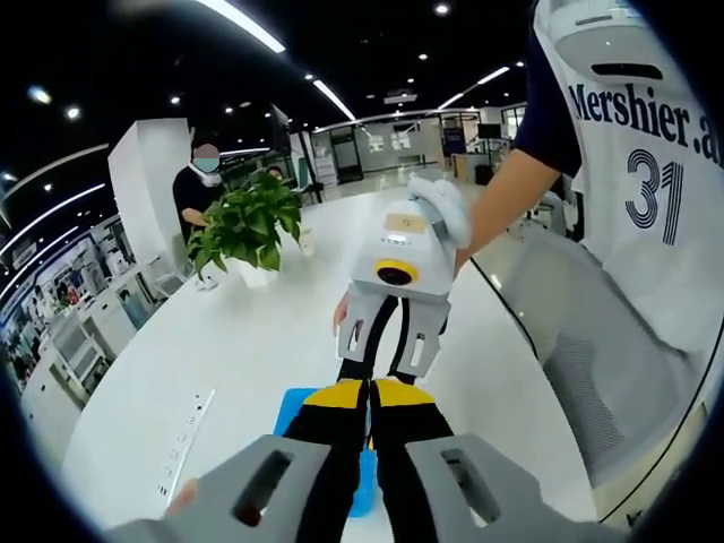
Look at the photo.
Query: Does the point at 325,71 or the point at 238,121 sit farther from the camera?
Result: the point at 238,121
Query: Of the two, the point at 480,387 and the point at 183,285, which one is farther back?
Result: the point at 183,285
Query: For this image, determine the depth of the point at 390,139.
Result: ~5.36 meters
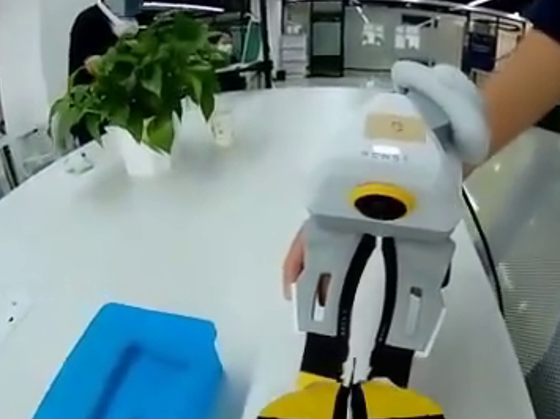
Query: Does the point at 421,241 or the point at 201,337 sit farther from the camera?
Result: the point at 201,337
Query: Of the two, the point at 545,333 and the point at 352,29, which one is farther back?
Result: the point at 352,29
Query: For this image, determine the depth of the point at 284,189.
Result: ~0.57 meters
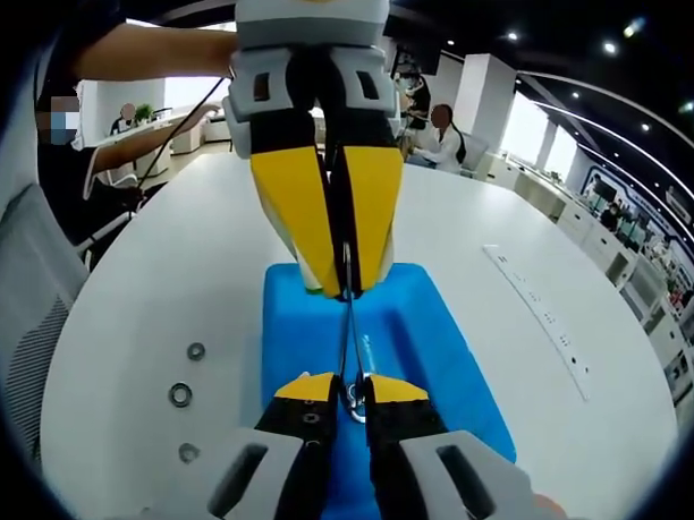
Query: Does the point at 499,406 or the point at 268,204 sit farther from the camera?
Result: the point at 499,406
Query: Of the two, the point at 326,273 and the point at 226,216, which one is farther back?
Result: the point at 226,216
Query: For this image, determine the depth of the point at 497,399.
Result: ~0.15 meters
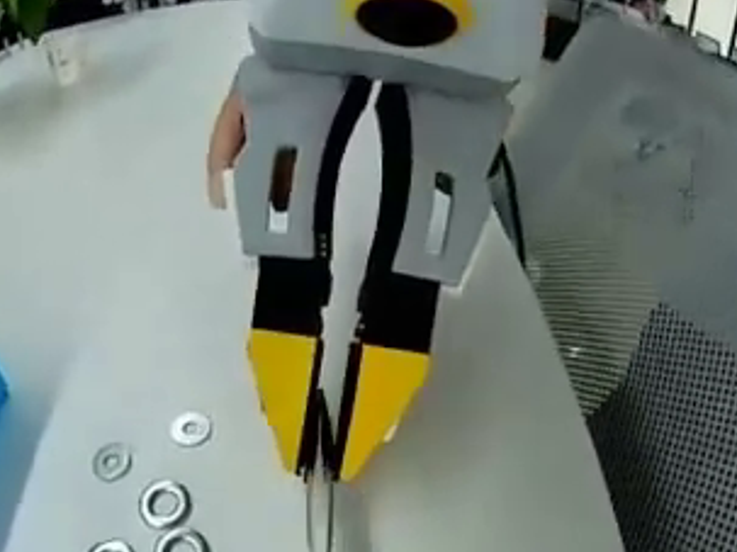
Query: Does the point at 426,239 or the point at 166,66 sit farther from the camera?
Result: the point at 166,66
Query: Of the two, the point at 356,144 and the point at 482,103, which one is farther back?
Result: the point at 356,144
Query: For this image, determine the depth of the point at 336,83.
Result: ~0.14 meters
